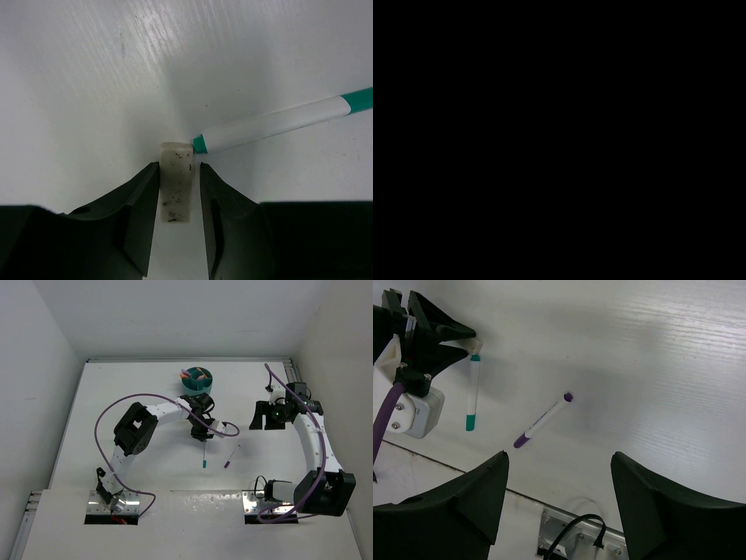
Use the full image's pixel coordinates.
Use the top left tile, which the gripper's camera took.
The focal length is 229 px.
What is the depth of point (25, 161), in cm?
14.8
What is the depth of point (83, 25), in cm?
12.3
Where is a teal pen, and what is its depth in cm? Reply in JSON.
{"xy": [274, 124], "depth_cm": 14.0}
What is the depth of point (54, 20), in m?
0.122
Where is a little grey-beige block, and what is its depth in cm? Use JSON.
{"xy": [176, 183], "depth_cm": 14.2}
